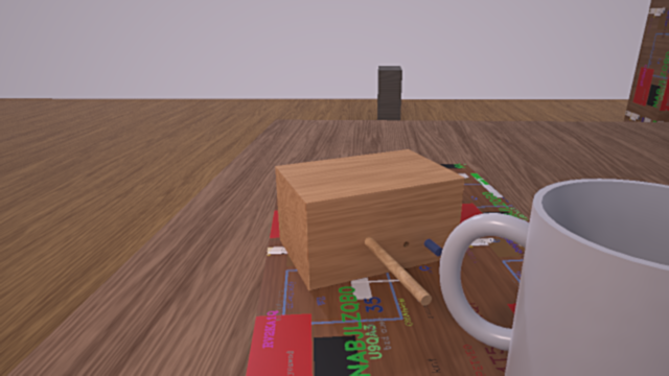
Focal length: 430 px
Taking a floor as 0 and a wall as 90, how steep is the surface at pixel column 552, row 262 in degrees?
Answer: 90°.
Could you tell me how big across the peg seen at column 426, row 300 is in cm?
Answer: 0.6 centimetres.
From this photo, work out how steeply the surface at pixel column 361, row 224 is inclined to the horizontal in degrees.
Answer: 90°.
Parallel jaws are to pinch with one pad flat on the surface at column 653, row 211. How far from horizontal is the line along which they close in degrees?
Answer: 0°.
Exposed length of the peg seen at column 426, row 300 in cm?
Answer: 7.0 centimetres.
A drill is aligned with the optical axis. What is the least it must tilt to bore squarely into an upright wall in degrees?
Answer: 21°.
